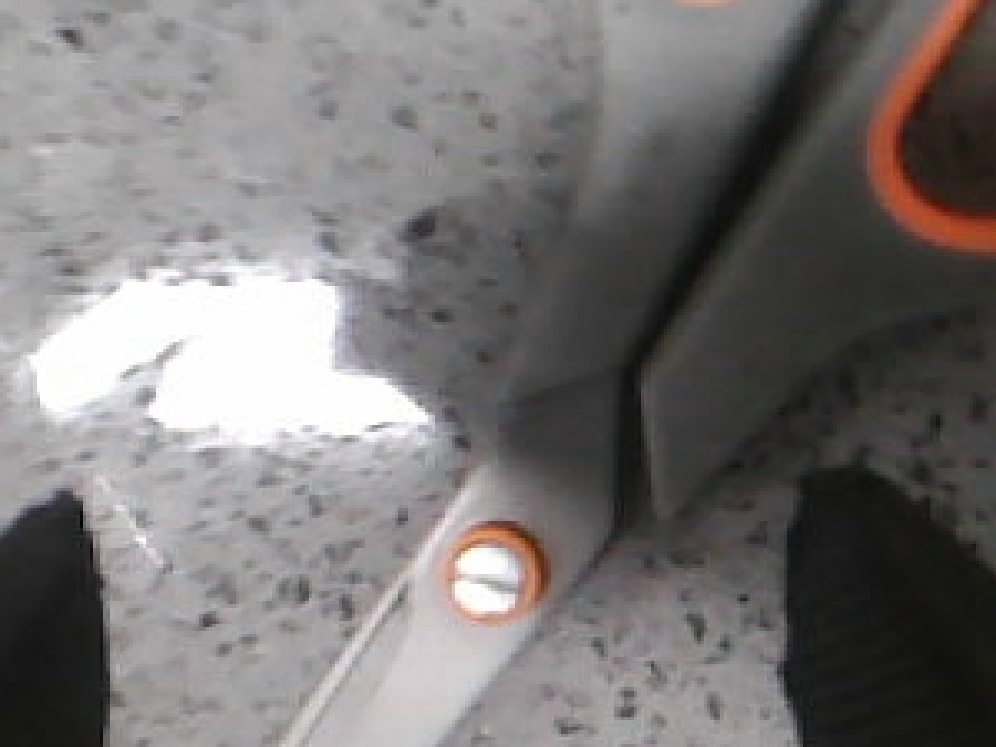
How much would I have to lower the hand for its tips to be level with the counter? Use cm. 5.8
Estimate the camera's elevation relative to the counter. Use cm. 17.1
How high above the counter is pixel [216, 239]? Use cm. 0.0
